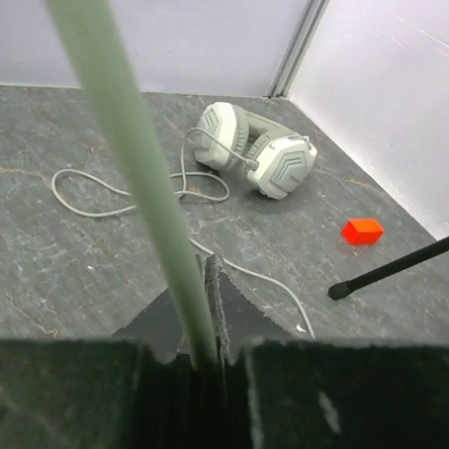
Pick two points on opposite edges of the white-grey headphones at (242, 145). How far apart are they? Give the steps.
Real size ≈ 16.4 cm
Edges: (198, 124), (306, 175)
Size in pixels = sqrt((306 - 198)^2 + (175 - 124)^2) = 119 px
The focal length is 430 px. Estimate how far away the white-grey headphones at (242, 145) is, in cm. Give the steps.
Depth = focal length * real size / size in pixels = 430 * 16.4 / 119 = 59.3 cm
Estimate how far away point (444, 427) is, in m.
0.030
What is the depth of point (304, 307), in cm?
47.9
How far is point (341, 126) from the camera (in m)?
0.854
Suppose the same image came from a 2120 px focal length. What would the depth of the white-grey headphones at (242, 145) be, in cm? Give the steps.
Depth = focal length * real size / size in pixels = 2120 * 16.4 / 119 = 292.2 cm
